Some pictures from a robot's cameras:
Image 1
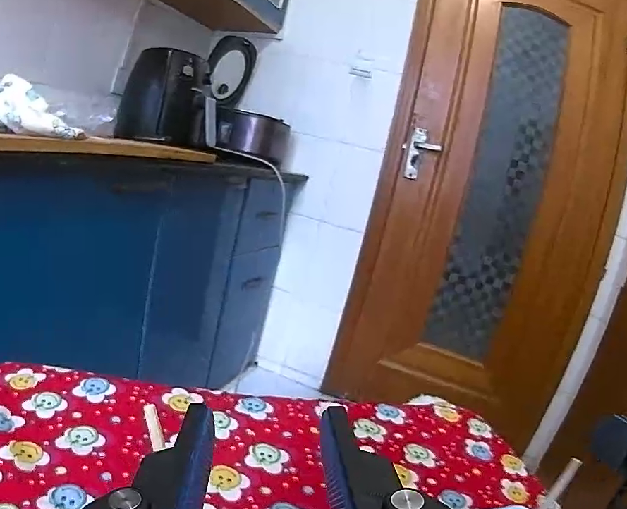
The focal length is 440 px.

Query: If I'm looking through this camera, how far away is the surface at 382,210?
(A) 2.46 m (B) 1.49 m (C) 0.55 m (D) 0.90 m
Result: (B)
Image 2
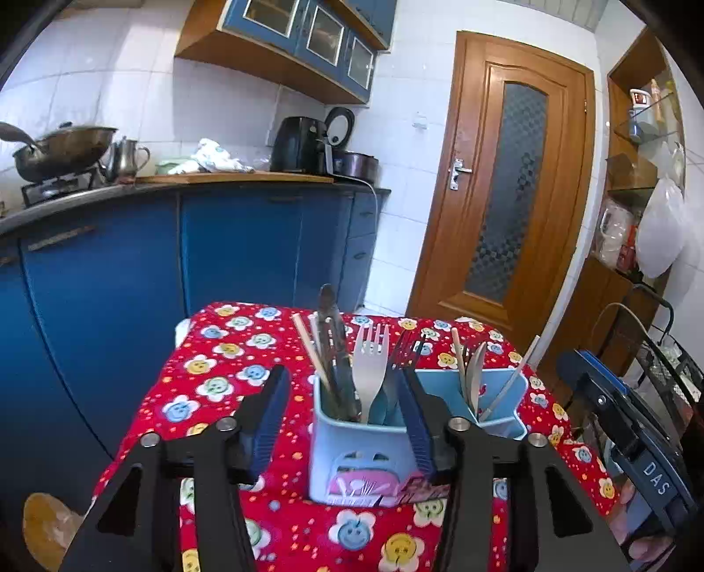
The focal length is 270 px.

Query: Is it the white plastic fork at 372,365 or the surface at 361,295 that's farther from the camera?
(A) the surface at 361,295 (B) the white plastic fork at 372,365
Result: (A)
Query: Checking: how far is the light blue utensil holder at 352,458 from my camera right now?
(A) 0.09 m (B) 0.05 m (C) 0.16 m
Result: (C)
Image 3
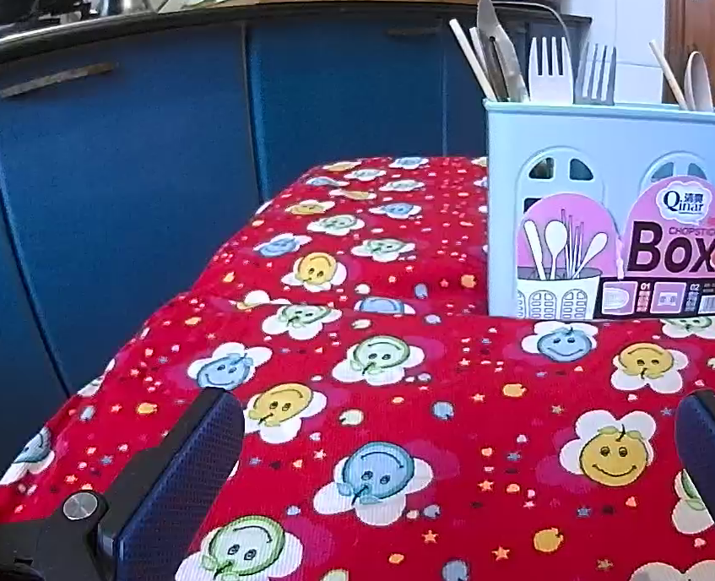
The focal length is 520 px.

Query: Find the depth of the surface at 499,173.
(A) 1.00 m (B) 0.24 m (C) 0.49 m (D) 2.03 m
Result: (B)
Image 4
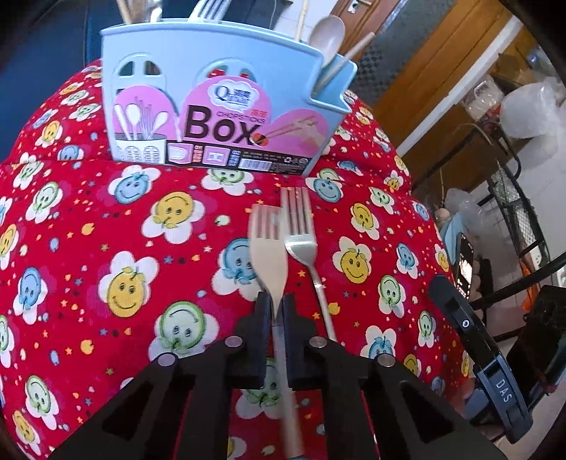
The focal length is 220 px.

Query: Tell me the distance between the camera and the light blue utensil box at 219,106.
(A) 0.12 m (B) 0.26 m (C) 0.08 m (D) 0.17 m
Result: (A)
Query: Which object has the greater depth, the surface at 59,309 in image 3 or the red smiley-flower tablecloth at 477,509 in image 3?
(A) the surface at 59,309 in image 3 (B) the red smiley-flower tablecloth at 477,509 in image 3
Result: (A)
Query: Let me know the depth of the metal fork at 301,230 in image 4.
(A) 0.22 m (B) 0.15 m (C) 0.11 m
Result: (B)
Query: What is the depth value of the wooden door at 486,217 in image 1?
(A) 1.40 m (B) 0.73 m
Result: (A)
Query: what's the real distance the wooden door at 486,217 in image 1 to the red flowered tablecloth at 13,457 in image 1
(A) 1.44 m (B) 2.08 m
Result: (A)
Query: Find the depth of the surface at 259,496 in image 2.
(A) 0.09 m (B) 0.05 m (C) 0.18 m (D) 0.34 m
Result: (C)
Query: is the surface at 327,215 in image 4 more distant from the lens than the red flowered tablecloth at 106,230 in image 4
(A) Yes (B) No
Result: (A)
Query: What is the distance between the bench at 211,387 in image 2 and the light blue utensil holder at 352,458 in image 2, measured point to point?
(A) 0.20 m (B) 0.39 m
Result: (A)
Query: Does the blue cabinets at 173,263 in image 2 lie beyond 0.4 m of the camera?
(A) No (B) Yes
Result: (B)
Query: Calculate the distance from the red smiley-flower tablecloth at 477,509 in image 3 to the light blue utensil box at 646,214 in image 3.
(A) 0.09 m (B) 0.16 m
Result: (B)
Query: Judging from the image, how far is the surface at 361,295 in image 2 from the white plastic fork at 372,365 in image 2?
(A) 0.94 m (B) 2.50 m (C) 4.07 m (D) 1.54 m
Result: (D)
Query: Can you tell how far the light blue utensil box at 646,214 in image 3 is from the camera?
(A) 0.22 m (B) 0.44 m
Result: (A)
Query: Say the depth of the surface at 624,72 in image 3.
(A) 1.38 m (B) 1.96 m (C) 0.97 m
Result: (A)
